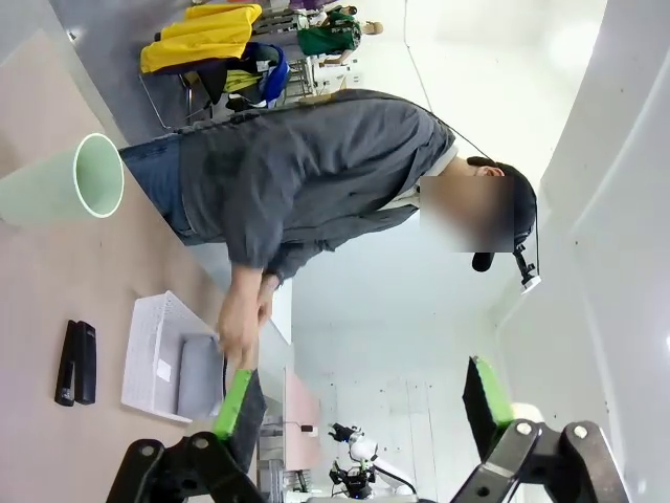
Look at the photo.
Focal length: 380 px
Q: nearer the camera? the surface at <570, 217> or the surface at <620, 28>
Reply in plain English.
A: The surface at <620, 28> is closer to the camera.
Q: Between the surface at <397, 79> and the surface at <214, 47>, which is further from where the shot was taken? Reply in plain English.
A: I think the surface at <397, 79>.
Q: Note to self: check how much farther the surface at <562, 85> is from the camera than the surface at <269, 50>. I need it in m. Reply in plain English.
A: 0.97 m farther.
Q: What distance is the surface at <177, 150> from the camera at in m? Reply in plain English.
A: Close to 0.83 m.
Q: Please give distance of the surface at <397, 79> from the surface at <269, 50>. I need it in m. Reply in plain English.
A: My estimate is 1.92 m.
